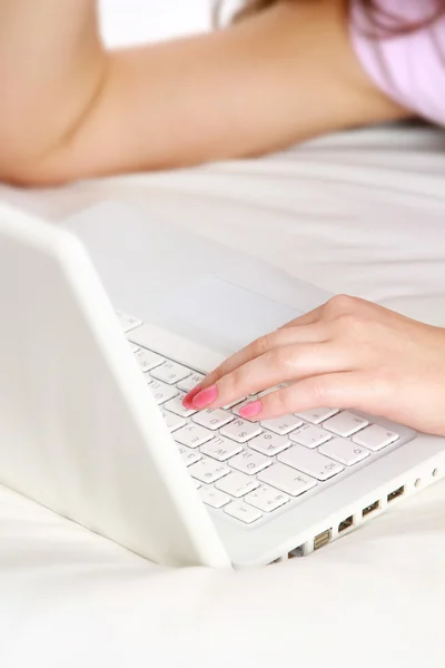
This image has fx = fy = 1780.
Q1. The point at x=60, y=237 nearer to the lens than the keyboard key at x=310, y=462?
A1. yes

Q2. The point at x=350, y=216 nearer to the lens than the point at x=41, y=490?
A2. no

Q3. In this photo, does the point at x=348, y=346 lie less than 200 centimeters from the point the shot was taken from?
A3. yes

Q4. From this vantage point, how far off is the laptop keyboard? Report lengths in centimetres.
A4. Its depth is about 80.0 centimeters.

